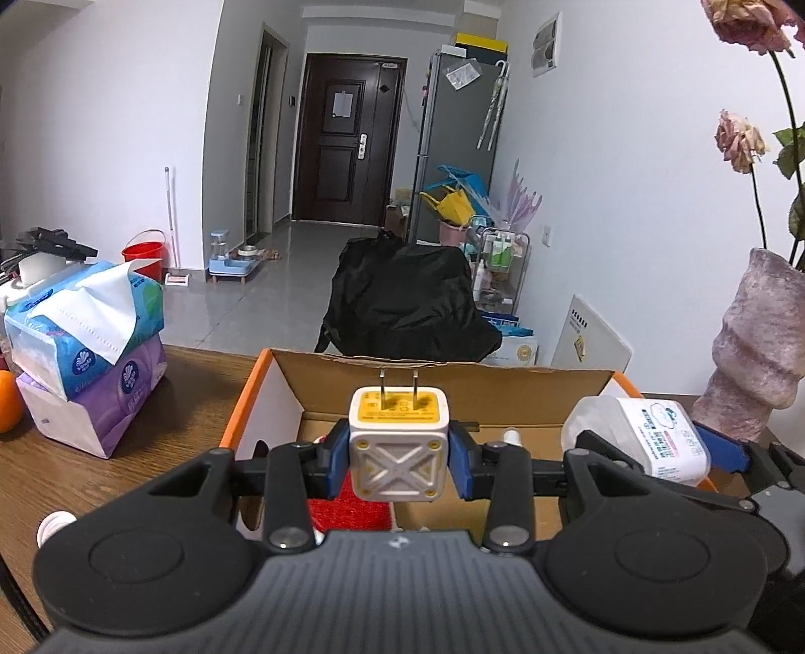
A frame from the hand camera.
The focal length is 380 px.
Could you tell me how far apart the white cube charger at (398, 447) and the wooden table at (151, 427) really are? Tell me briefly.
=> About 10.2 in.
How broad is the white cube charger at (398, 447)? Answer in a sentence.
=> It's about 1.4 in across.
How do the wooden table at (151, 427) and the white cube charger at (398, 447) compare, which is closer to the camera? Tell me briefly.
=> The white cube charger, by the look of it.
